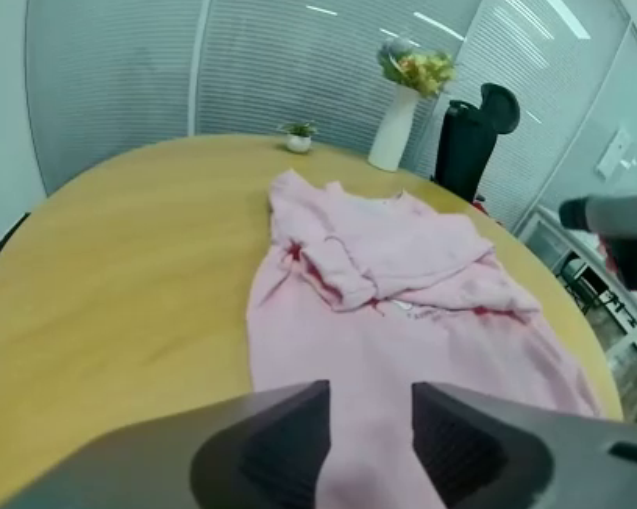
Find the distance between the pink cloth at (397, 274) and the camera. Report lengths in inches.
approximately 10.2 in
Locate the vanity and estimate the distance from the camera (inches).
I don't see the vanity anywhere in the frame.
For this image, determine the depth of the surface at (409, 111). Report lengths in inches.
approximately 21.6 in
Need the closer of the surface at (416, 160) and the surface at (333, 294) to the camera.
the surface at (333, 294)
